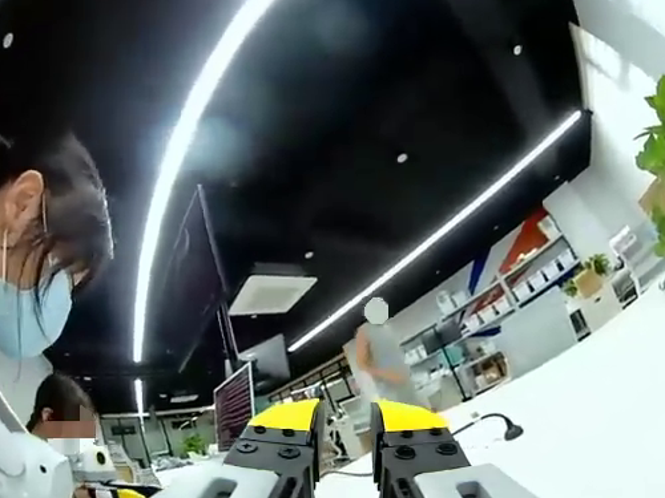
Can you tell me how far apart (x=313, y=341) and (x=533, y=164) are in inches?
188.82

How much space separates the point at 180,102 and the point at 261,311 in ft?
9.345

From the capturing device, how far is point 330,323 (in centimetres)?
440.7

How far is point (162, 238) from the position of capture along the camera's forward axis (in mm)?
2308

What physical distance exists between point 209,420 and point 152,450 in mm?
1417

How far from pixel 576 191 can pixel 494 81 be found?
3.153m

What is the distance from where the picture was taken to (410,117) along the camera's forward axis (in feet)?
7.201

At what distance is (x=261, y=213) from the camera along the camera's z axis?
8.347ft

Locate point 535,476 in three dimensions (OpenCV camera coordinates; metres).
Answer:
(0.226, 0.250, 0.168)

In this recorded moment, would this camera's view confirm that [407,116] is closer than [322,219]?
Yes

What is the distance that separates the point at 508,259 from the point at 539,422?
16.558 feet

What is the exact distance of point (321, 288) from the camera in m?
3.939

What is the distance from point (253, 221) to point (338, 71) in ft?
5.062

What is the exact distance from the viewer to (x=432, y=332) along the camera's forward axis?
376.7cm

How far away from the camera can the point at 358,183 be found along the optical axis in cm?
264.9

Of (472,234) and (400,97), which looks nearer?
(400,97)

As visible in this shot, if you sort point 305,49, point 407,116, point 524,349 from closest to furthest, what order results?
point 524,349, point 305,49, point 407,116

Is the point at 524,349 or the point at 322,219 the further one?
the point at 322,219

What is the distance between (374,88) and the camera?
6.195 feet

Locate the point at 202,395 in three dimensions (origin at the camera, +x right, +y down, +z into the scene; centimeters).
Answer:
(-254.1, 272.8, 441.2)

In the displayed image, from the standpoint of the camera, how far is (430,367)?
4.582 metres

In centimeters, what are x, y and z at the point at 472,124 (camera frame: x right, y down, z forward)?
(140.3, -131.8, 240.4)

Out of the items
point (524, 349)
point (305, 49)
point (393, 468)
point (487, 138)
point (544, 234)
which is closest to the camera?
point (393, 468)
